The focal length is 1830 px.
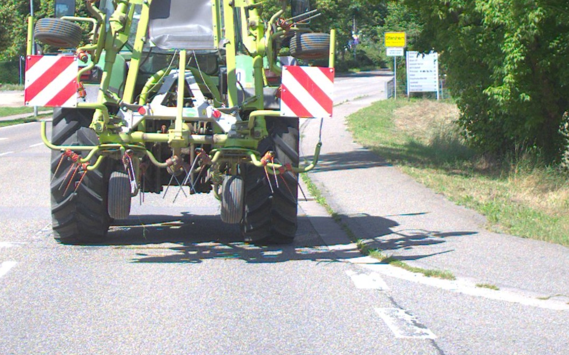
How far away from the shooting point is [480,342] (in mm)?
10820

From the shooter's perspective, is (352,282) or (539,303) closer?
(539,303)

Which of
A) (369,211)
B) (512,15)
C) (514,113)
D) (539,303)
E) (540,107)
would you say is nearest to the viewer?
(539,303)

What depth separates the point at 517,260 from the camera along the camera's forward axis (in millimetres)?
15106

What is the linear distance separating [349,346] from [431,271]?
14.3 feet

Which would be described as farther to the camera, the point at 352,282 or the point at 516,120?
the point at 516,120

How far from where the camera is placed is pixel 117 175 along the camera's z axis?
17.0 m

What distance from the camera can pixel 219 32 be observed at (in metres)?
14.4

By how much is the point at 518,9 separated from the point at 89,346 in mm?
16758

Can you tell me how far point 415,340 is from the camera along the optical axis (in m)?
10.7

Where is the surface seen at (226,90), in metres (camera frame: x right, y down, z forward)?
(-0.51, -0.76, 16.11)

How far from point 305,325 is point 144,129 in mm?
4171

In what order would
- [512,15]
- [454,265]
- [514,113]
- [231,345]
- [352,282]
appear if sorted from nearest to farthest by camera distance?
1. [231,345]
2. [352,282]
3. [454,265]
4. [512,15]
5. [514,113]

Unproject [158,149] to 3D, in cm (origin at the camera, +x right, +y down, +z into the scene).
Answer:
(-103, -22, 1496)

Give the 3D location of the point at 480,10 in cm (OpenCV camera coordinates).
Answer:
(298, -252, 2791)

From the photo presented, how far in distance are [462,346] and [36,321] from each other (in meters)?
2.70

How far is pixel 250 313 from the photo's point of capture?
12.0 metres

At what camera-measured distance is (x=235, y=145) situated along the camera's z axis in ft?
49.7

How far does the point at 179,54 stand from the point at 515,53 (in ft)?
39.0

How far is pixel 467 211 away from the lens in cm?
1975

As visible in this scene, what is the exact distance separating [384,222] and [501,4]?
323 inches

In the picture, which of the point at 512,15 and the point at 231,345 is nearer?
the point at 231,345

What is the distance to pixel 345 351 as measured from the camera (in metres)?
10.3
